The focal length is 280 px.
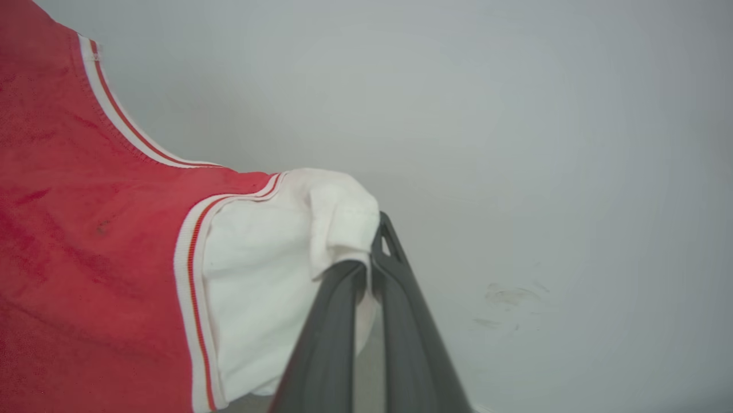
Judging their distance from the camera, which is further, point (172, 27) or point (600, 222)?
point (172, 27)

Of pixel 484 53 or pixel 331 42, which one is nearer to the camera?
pixel 484 53

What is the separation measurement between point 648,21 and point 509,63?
140 mm

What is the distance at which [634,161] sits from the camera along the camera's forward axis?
0.299 metres

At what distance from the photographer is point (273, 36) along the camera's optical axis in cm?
35.4

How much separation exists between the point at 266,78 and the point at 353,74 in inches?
4.90

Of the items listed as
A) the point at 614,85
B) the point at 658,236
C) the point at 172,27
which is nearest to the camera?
the point at 614,85

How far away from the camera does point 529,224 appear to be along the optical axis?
35.5 centimetres

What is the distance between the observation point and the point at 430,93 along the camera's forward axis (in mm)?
336

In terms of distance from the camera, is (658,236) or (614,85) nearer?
(614,85)

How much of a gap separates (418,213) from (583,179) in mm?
199

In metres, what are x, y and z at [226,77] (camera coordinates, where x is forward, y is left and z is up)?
(0.392, 0.198, 0.179)

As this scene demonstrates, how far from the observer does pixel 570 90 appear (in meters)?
0.295

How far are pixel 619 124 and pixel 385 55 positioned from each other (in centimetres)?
27.3

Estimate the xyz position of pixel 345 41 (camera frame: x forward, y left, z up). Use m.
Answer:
(0.339, 0.025, 0.199)

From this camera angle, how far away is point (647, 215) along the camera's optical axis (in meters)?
0.312

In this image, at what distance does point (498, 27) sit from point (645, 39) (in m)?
0.150

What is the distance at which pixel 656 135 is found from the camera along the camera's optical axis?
29.2 cm

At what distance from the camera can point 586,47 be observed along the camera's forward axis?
0.925 ft

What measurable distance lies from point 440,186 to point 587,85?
0.191 meters

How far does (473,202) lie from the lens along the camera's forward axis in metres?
0.368

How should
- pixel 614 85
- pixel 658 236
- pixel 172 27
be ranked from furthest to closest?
pixel 172 27 > pixel 658 236 > pixel 614 85

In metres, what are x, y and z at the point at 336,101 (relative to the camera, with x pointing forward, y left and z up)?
(0.369, 0.038, 0.135)
